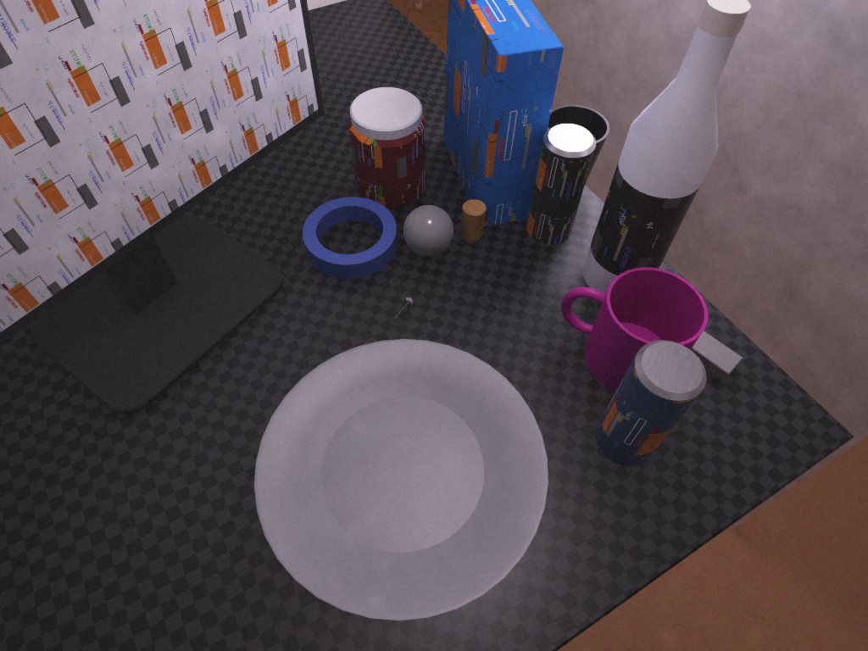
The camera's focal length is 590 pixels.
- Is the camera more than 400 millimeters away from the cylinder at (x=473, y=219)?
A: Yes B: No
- A: Yes
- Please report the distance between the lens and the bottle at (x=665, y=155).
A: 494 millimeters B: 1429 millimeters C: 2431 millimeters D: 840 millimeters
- A: 494 millimeters
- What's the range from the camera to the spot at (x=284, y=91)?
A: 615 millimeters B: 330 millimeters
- A: 615 millimeters
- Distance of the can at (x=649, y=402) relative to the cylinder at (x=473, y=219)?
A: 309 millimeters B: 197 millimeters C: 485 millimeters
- A: 309 millimeters
